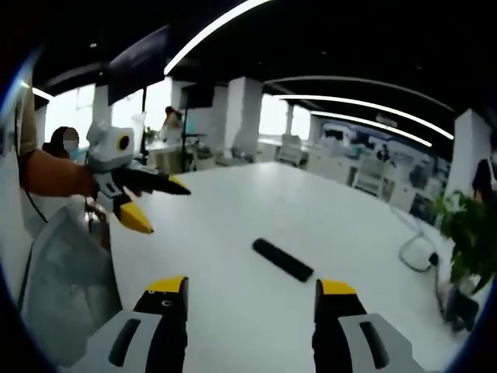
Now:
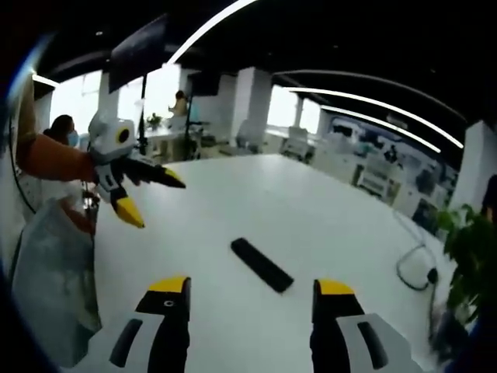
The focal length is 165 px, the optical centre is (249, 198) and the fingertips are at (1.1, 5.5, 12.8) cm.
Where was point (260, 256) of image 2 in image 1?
[281, 252]
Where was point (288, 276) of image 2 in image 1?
[308, 268]
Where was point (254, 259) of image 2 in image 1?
[275, 255]
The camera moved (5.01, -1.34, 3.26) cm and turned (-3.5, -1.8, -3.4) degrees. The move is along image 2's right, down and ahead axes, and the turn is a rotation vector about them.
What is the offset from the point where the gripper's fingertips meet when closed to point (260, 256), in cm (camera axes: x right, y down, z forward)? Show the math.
Match in image 1: (281, 252)
Lens distortion: small
Corrected for the turn = (281, 252) rotated by (3.5, 1.8, 3.4) degrees = (283, 243)
Shift in x = 283 - 260 = 23 px
Pixels from centre = 283 - 249 = 34 px
Depth = (focal length * move right - pixels from centre * move ahead) / shift = (165 * 5.01 - 34 * 3.26) / 23 = (826.65 - 110.84) / 23 = 715.81 / 23 = 31.1 cm
Right of the camera ~ 2.1 cm
Down from the camera ~ 11.3 cm
Offset = (right, down, depth) - fingertips = (2.1, 11.3, 31.1) - (1.1, 5.5, 12.8) = (1.0, 5.8, 18.3) cm
Between the fingers? no
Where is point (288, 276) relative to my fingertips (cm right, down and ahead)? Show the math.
Match in image 1: (308, 268)
Lens distortion: too large to triangulate
Depth by eye ~ 27.4 cm
Right of the camera ~ 7.0 cm
Down from the camera ~ 14.4 cm
Offset = (right, down, depth) - fingertips = (7.0, 14.4, 27.4) - (1.1, 5.5, 12.8) = (5.9, 8.9, 14.6) cm
Between the fingers? no
